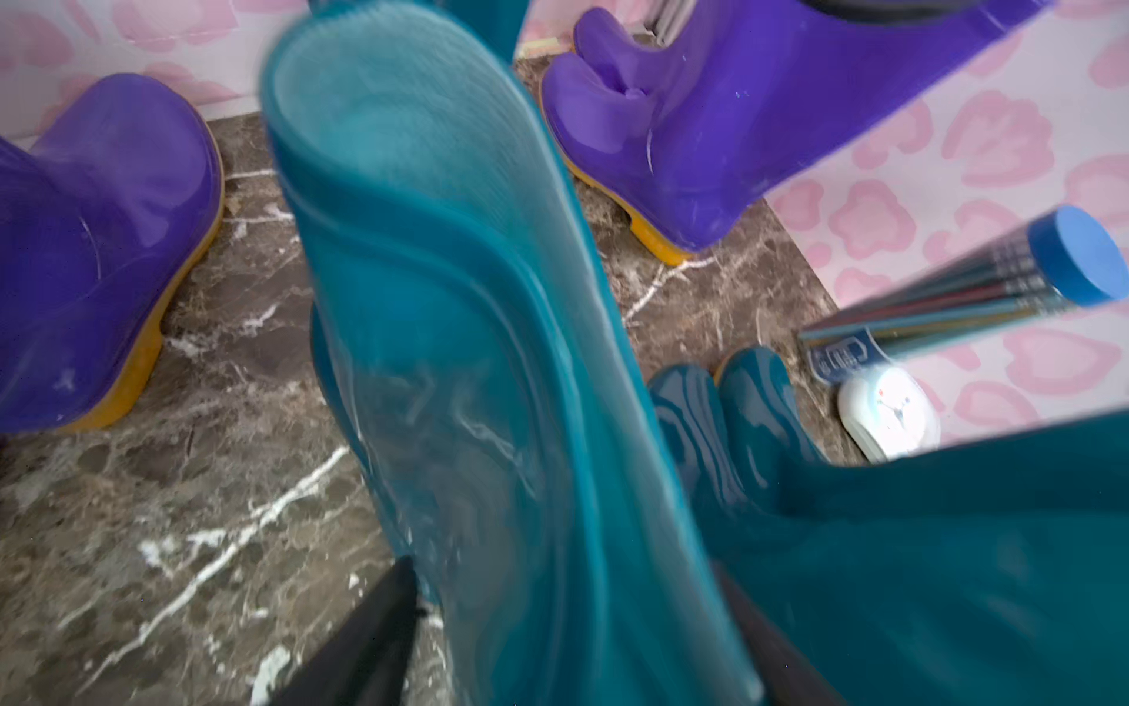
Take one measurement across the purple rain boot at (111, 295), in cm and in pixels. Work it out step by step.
Real size: about 22.6 cm
Edges: (111, 76), (111, 422)
Apparent size = 422 - 76 = 346 px
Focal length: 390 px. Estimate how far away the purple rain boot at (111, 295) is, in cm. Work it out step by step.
Distance from the camera = focal length * real size / apparent size = 390 * 22.6 / 346 = 25.5 cm
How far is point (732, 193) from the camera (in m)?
0.338
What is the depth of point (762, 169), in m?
0.310
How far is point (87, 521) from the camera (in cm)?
24.0
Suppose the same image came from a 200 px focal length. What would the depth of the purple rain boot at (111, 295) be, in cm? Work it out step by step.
Distance from the camera = focal length * real size / apparent size = 200 * 22.6 / 346 = 13.1 cm
